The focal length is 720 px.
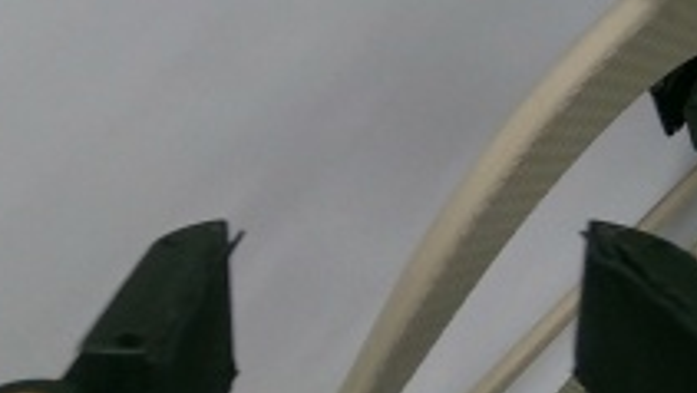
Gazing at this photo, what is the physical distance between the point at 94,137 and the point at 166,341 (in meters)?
0.23

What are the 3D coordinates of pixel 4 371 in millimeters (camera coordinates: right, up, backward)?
(-109, -55, -221)

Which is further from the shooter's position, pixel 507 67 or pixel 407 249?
pixel 507 67

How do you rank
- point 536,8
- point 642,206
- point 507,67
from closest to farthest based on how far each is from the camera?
point 642,206 → point 507,67 → point 536,8

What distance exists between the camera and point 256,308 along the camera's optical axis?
0.784 feet

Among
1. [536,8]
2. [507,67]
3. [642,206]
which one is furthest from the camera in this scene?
[536,8]

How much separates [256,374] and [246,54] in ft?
0.52

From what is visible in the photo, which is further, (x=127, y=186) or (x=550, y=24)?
(x=550, y=24)

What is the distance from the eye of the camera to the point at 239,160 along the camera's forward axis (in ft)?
0.93

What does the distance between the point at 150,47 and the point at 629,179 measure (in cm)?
21.2

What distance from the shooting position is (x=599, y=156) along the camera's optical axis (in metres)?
0.29

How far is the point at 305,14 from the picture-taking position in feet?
1.13

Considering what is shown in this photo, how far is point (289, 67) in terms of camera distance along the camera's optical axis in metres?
0.32

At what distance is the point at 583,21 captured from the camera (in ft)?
1.13

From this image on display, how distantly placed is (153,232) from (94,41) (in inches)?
4.65

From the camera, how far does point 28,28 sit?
0.33 meters

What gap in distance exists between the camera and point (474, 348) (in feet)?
0.76

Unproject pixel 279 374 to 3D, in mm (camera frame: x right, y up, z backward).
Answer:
(-22, -56, -223)

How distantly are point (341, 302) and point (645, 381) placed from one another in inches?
6.40

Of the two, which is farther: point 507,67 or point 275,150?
point 507,67

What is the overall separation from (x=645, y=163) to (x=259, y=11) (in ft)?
0.61

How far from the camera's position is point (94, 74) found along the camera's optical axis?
31.3 centimetres

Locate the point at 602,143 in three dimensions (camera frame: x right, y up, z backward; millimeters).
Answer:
(102, 21, -293)
